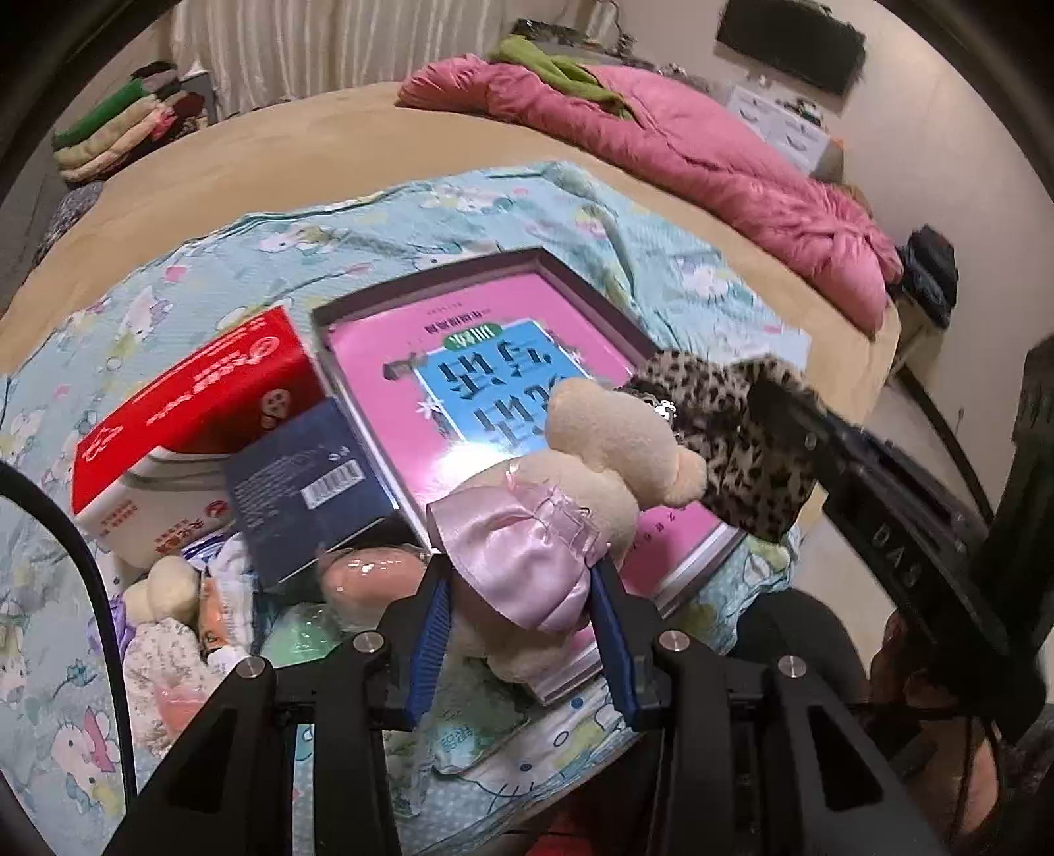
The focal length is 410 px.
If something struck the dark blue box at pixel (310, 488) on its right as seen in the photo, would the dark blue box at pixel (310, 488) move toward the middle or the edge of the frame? the edge
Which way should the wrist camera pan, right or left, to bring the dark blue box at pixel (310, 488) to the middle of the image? left
